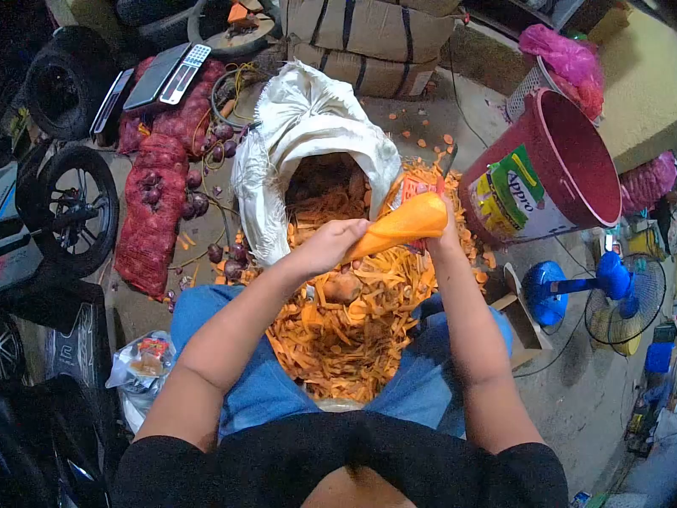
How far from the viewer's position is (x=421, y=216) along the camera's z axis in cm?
31.0

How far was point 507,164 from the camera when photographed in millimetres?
610

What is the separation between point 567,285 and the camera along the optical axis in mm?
900

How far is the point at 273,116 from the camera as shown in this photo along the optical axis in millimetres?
583

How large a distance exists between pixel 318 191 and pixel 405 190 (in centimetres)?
43.2

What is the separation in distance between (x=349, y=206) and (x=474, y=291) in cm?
48.5

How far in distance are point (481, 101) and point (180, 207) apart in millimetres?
1522

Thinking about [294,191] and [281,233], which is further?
[294,191]

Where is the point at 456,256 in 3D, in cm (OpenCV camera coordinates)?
(16.2, 0.3, 33.1)

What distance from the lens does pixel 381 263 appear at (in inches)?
25.54

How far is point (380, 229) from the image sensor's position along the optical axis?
1.078 feet

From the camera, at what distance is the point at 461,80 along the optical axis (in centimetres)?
107.3

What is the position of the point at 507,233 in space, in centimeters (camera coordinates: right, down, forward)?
(58.7, -7.3, 76.7)

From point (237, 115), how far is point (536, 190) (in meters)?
1.120

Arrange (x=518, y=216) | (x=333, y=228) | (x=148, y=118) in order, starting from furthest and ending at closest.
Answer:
(x=148, y=118)
(x=518, y=216)
(x=333, y=228)

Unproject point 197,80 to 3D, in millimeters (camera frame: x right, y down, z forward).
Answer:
(-600, -734, 797)

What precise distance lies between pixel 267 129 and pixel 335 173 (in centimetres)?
26.4

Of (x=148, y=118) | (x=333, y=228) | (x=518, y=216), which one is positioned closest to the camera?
(x=333, y=228)

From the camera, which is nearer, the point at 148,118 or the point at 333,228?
the point at 333,228

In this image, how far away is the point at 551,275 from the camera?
89.8 centimetres

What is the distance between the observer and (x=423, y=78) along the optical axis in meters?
0.864

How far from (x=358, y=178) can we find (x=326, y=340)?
46.6 centimetres
